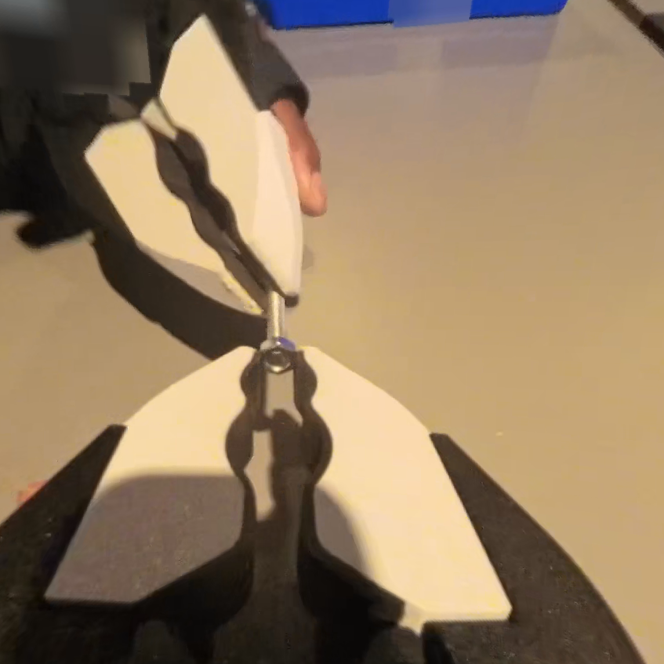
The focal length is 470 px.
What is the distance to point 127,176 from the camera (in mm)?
165

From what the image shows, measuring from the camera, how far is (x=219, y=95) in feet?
0.508

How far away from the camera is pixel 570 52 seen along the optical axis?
44.9 cm

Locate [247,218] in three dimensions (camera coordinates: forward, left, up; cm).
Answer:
(14.9, 2.8, 3.5)

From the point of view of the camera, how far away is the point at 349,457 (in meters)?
0.085

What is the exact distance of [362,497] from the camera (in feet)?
0.251

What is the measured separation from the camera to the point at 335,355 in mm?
229

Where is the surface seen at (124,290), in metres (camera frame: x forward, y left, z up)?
(0.240, 0.113, 0.021)

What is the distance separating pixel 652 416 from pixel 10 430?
0.285 m

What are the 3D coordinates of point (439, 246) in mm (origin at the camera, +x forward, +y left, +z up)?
(285, -57, 46)

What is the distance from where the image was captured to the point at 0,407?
0.622 ft

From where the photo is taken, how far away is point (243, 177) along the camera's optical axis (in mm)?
151

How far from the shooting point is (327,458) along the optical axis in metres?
0.085
